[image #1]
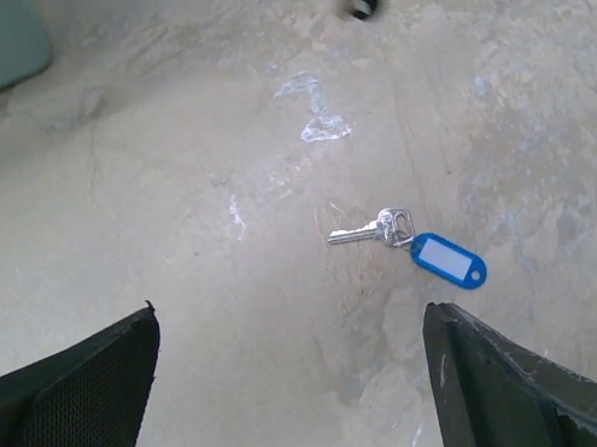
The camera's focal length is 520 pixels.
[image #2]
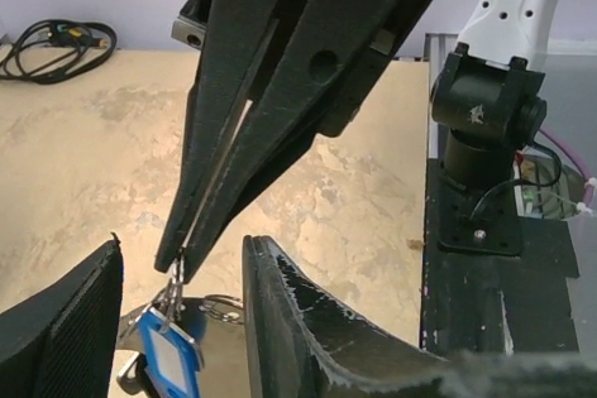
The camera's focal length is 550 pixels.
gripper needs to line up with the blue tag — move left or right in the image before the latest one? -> Right.
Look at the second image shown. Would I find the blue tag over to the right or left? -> Left.
